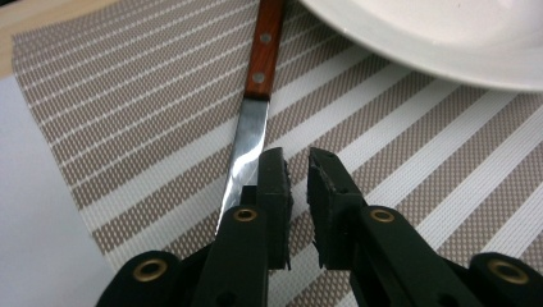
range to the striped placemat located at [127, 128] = 0.132m.
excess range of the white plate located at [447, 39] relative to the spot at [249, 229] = 0.091m.
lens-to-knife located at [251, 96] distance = 0.136m.
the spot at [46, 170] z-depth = 0.123m.
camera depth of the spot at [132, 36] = 0.157m.
